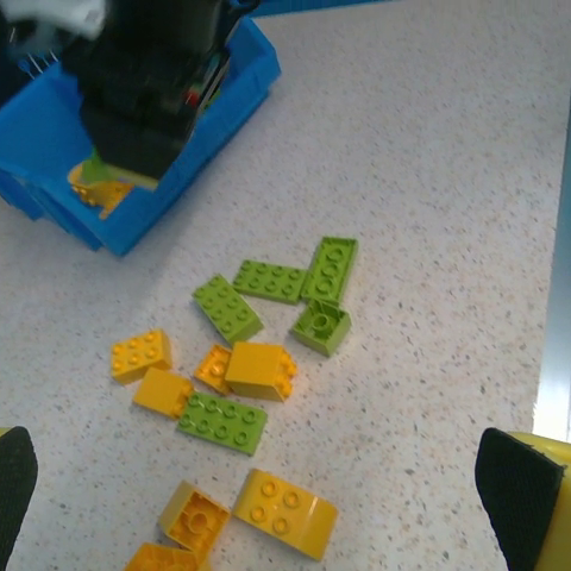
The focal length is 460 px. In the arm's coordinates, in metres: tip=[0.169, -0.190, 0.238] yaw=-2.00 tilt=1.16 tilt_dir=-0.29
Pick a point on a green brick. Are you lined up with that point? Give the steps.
Green brick: pixel (220, 421)
Where the gripper would land if lowered straight down: below the picture
Offset right in the picture ≈ -0.097 m
Offset up in the picture ≈ 0.100 m
Picture right, in the arm's axes = (cos(yaw), sin(yaw)) = (cos(-2.00), sin(-2.00)) = (-0.416, -0.909)
Picture up, in the arm's axes = (-sin(yaw), cos(yaw)) = (0.909, -0.416)
Move = offset right × picture right + offset up × picture up = -0.097 × (-0.416, -0.909) + 0.100 × (0.909, -0.416) = (0.131, 0.047) m
Target = tip + move = (0.169, -0.190) + (0.131, 0.047) = (0.300, -0.143) m
Distance to move = √(0.131² + 0.047²) = 0.139 m
Lined up (within 0.02 m)? 0.139 ≥ 0.02, so no
